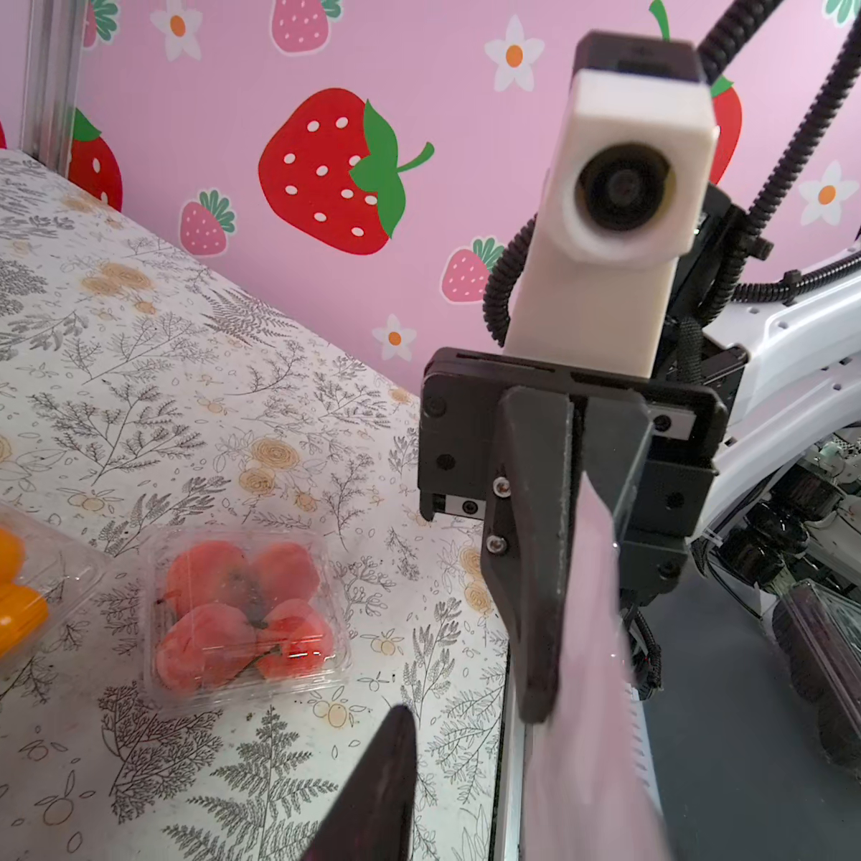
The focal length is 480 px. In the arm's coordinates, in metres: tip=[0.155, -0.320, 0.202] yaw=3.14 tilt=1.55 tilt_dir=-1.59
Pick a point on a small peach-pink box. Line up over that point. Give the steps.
Small peach-pink box: at (243, 619)
Going straight down, the gripper lands: below the image
Offset right in the image: about -0.070 m
Offset up in the image: about 0.122 m
Image right, in the arm's axes = (cos(yaw), sin(yaw)) = (cos(3.14), sin(3.14)) = (-1.000, 0.002)
Image up, in the arm's axes = (-sin(yaw), cos(yaw)) = (-0.002, -1.000)
Move = offset right * image right + offset up * image up = -0.070 * (-1.000, 0.002) + 0.122 * (-0.002, -1.000) = (0.070, -0.122) m
New position = tip + move = (0.155, -0.320) + (0.070, -0.122) = (0.225, -0.442) m
Distance to move = sqrt(0.070^2 + (-0.122)^2) = 0.141 m
Lined up before moving (within 0.02 m)? 0.141 >= 0.02, so no
